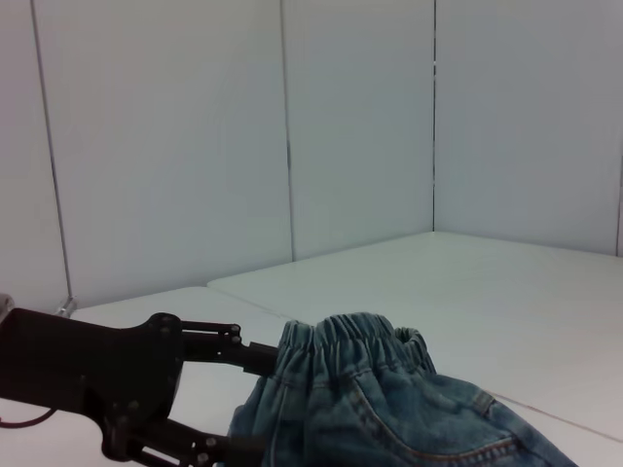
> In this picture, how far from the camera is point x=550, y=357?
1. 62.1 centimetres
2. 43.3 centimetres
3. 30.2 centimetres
1
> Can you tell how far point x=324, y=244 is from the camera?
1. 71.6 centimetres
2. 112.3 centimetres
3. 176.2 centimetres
2
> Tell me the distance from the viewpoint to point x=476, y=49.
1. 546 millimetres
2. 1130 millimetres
2
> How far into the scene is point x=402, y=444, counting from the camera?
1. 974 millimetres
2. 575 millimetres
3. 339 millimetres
3
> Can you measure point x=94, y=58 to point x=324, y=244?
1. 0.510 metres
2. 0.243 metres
1
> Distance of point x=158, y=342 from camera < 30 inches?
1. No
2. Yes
2
